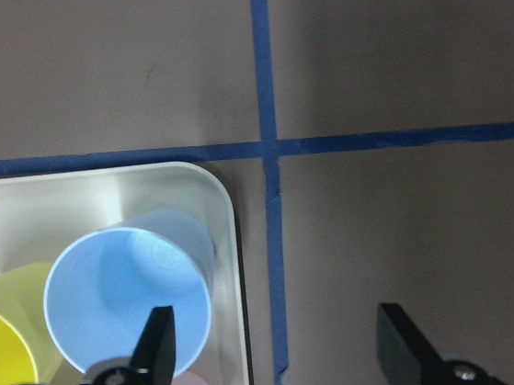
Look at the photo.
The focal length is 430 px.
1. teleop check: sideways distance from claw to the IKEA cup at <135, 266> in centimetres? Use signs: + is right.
-8.0
